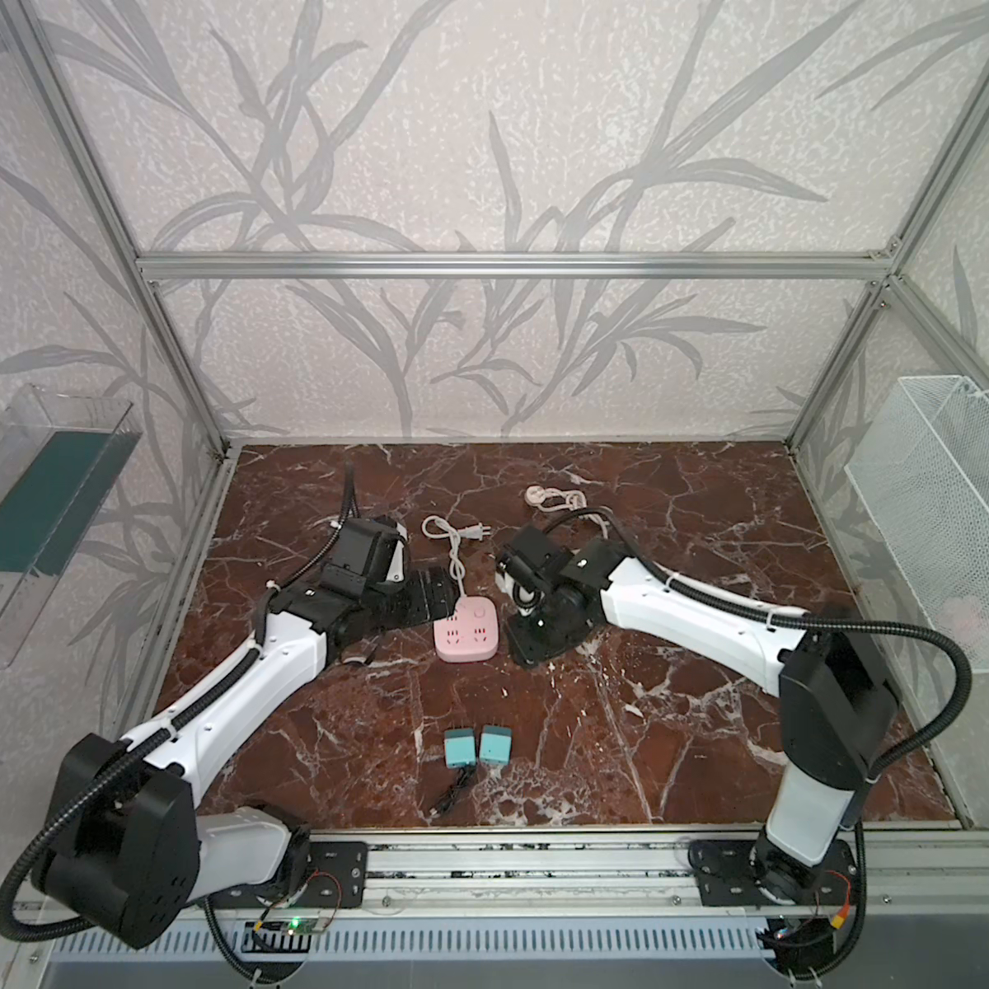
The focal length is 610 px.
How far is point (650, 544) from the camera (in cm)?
108.1
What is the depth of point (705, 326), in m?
1.084
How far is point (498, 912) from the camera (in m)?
0.729
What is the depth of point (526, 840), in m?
0.789
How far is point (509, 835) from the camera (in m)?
0.794
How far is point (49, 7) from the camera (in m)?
0.728
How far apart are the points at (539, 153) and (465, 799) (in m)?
0.905
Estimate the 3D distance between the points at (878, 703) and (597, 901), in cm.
45.0
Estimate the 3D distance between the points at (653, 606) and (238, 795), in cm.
63.1
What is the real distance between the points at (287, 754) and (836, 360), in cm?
113.6
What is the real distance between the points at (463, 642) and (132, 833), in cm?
56.3
